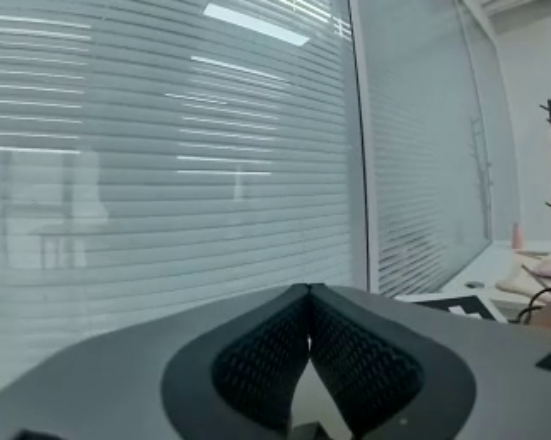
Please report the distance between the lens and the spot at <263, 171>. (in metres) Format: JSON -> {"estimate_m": 0.445}
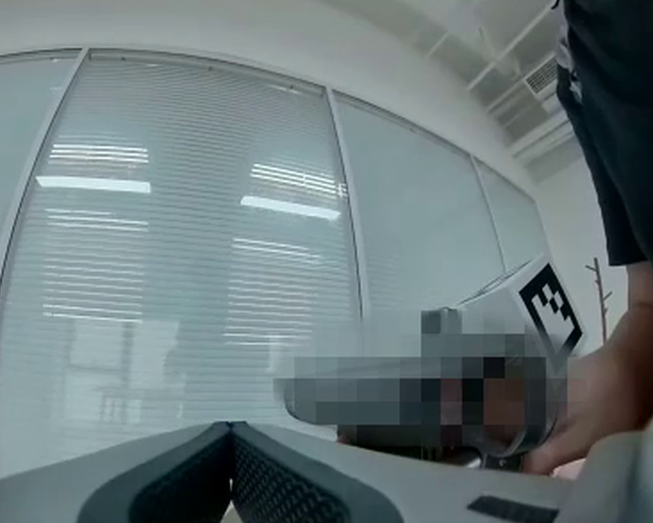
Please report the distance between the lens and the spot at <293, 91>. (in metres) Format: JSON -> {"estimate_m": 1.128}
